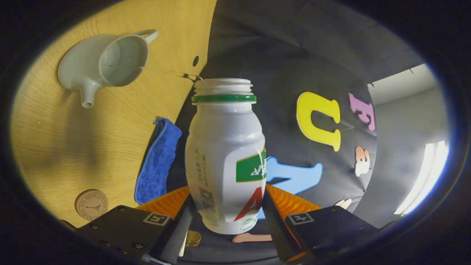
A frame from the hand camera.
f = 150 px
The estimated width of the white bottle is 5.2 centimetres.
